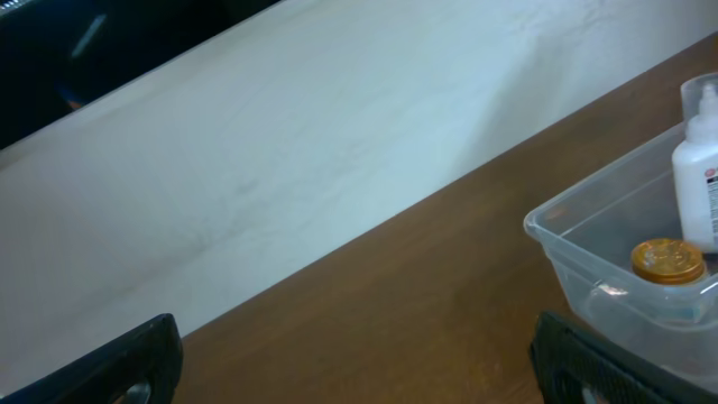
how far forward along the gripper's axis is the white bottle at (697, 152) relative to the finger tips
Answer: About 18.8 centimeters, forward only.
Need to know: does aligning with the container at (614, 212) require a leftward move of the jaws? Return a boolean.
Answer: False
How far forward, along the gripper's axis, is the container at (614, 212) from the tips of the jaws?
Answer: 20.8 centimeters forward.
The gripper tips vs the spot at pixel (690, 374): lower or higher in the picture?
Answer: In the picture, the gripper tips appear higher than the spot at pixel (690, 374).
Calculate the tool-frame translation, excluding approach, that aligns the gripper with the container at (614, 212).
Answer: The gripper should go 22.1 centimeters right and 7.3 centimeters down.
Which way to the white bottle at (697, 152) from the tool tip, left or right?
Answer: From what I can see, right.
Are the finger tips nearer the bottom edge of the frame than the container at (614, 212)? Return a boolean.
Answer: True.
